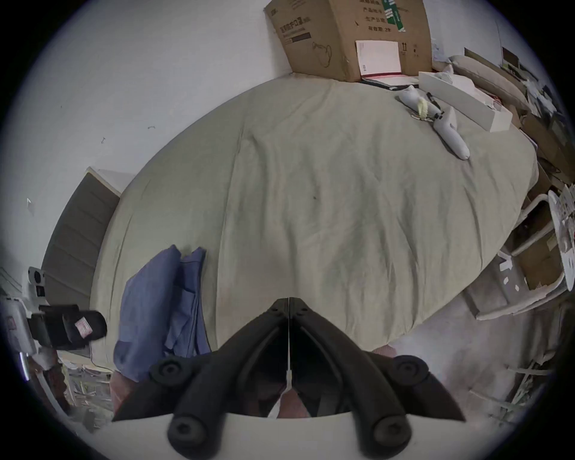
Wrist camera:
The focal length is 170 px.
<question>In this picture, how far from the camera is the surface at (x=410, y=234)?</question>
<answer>~15.0 centimeters.</answer>
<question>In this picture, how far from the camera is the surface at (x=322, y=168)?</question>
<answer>~23.1 centimeters.</answer>
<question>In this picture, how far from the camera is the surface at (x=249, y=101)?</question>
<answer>~56.0 centimeters.</answer>
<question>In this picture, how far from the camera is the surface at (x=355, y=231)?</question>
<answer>~17.2 centimeters.</answer>
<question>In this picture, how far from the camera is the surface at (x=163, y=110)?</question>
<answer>~64.9 centimeters.</answer>
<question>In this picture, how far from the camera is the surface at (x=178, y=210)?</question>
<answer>~31.1 centimeters.</answer>
